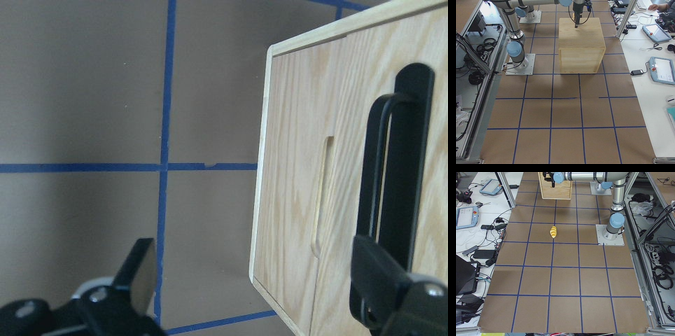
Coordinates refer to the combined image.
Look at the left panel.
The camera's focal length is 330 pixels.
how far do I still have to push forward to be even with the handle at x=395, y=190
3.0 in.
Test item: indicate whether the handle at x=395, y=190 is located left or right of the gripper.
Right.
